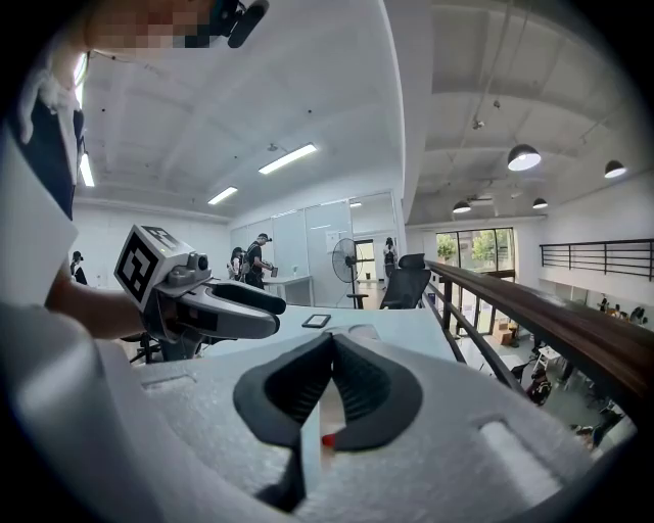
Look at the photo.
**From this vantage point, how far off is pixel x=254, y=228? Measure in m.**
4.076

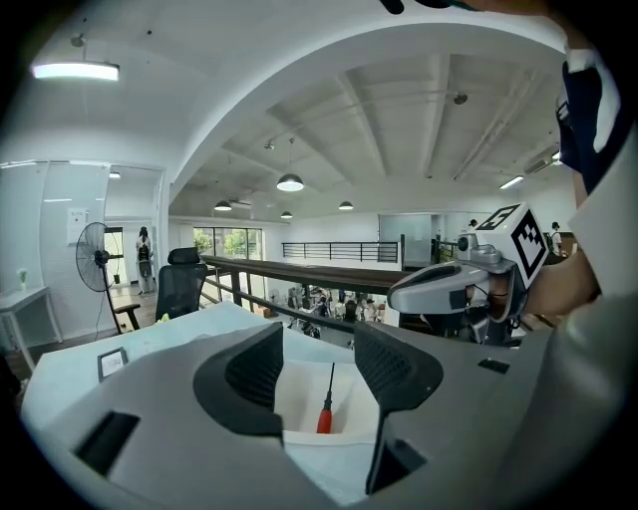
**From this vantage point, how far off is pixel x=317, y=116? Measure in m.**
2.460

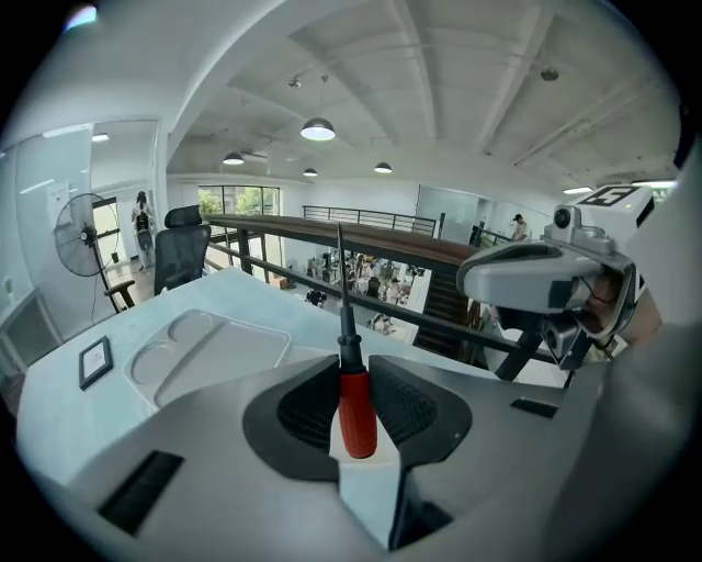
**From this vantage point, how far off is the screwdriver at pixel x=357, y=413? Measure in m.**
0.089

